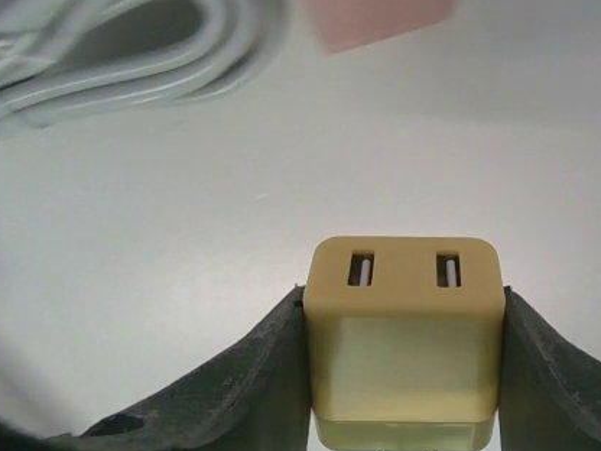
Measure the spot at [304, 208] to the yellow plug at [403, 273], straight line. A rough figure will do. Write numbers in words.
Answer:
eleven centimetres
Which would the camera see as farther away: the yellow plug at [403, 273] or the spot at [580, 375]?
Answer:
the yellow plug at [403, 273]
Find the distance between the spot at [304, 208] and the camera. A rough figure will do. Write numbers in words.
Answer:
twenty-three centimetres
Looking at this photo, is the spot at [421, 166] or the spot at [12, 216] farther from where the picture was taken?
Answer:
the spot at [12, 216]
